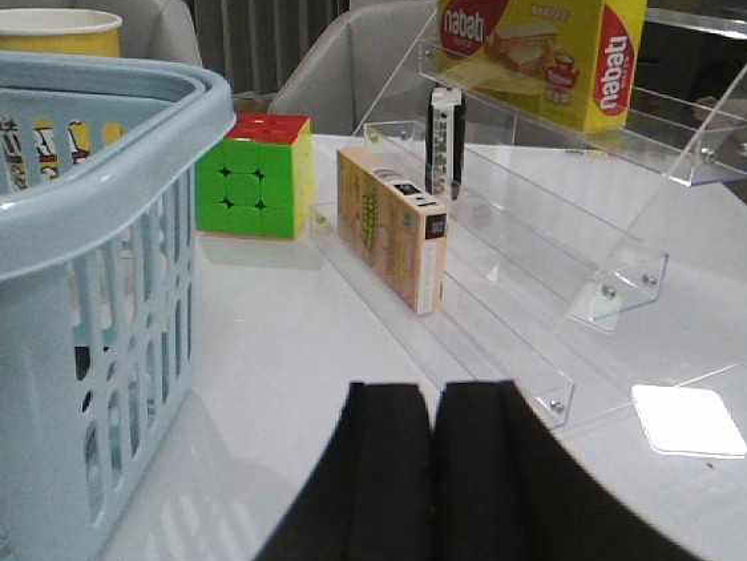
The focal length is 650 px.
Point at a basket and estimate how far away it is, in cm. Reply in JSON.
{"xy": [96, 239], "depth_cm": 20.2}
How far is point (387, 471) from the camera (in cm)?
8.8
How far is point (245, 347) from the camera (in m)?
0.45
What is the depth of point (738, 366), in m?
0.46
